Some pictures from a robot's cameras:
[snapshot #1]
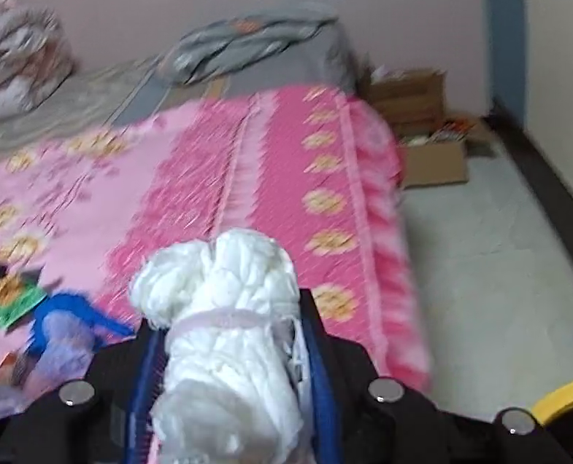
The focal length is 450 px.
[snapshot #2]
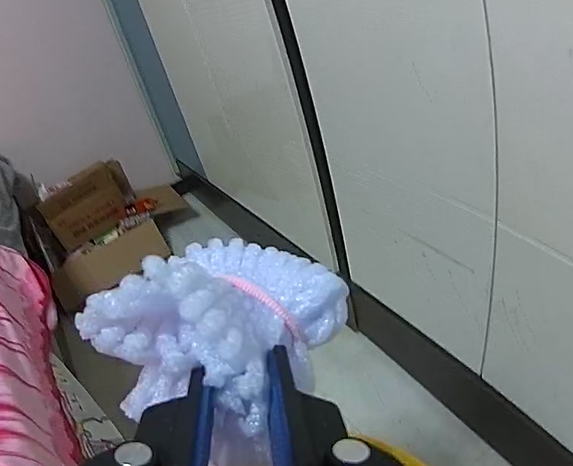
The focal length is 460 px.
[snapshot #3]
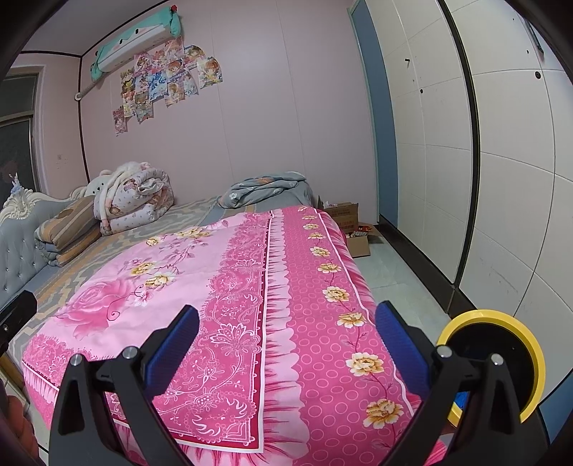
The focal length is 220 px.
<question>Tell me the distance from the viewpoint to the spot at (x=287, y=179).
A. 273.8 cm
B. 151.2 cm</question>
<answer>B</answer>
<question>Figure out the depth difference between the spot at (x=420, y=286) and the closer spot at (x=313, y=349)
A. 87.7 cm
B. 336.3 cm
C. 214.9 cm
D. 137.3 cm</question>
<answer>A</answer>
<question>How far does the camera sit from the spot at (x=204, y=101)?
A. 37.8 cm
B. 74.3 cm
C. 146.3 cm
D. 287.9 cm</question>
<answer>C</answer>
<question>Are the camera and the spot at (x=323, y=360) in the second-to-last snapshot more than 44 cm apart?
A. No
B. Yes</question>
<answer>B</answer>
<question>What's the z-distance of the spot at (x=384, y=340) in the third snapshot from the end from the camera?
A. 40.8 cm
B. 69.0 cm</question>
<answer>A</answer>
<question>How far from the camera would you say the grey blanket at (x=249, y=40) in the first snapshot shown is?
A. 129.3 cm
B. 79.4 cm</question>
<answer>A</answer>
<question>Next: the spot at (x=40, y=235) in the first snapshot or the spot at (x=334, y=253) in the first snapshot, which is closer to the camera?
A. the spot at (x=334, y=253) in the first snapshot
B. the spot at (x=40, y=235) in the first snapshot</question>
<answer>A</answer>
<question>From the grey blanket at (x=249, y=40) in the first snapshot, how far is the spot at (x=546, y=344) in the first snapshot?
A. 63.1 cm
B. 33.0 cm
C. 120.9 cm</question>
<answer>C</answer>
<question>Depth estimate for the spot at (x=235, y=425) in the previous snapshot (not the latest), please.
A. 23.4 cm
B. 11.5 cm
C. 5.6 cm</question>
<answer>B</answer>
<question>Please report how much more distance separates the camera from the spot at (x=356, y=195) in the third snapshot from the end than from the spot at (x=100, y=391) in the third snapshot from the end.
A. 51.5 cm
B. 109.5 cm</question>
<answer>A</answer>
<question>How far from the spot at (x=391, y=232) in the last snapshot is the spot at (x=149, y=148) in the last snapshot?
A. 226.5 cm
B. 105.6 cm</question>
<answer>A</answer>
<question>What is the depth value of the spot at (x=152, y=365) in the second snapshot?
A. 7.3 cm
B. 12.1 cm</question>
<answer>B</answer>
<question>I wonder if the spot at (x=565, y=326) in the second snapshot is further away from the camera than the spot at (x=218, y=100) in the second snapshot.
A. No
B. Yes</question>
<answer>A</answer>
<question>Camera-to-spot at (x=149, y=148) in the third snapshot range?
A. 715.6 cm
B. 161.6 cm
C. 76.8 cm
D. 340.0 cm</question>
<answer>B</answer>
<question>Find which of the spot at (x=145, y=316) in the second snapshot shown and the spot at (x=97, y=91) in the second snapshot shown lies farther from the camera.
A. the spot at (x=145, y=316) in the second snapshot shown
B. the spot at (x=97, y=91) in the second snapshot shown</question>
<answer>B</answer>
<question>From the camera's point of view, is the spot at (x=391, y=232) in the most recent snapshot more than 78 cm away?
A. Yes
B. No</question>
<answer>A</answer>
